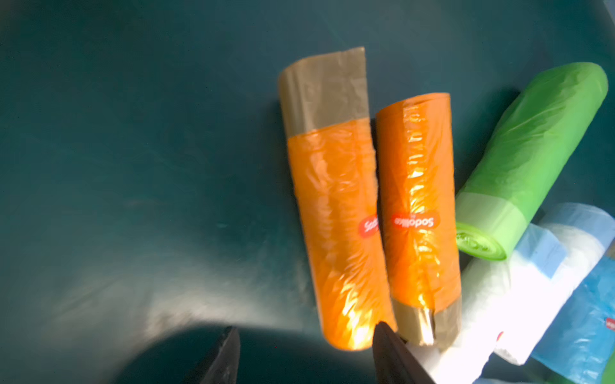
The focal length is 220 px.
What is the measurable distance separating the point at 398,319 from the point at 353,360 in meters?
0.062

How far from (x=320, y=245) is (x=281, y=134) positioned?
0.224 feet

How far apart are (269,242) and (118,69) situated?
0.379ft

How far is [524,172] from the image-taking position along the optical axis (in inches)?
5.58

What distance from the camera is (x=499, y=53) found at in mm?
175

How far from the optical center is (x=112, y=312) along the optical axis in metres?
0.118

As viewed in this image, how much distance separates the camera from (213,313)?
0.441 feet

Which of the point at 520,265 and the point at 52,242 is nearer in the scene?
the point at 52,242

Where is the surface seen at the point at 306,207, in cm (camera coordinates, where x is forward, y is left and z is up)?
(11.0, -0.1, -0.2)

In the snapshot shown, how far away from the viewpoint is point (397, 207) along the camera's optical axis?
0.124 meters

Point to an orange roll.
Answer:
(416, 166)

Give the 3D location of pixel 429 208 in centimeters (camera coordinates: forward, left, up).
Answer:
(12.0, -7.0, -0.2)

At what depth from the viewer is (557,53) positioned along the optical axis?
19.4cm

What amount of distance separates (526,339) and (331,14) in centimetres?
26.1

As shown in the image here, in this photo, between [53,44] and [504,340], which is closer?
[53,44]

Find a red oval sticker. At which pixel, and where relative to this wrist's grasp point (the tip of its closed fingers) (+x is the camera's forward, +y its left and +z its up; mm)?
[415, 221], offset (26, -63, 41)

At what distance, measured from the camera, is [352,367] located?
0.171m

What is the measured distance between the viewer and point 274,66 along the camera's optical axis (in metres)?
0.127
